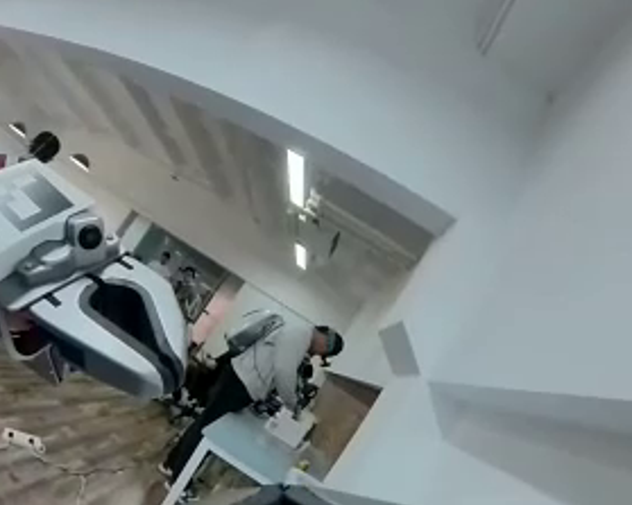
Q: The point at (499, 429) or the point at (379, 458): which one is farther away from the camera?
A: The point at (379, 458).
Q: If I'm looking through this camera, how far away is the point at (232, 444)?
A: 154 centimeters.
Q: Tell me how far into the scene the point at (288, 84) sits, measured from the camera.
A: 160 centimeters.
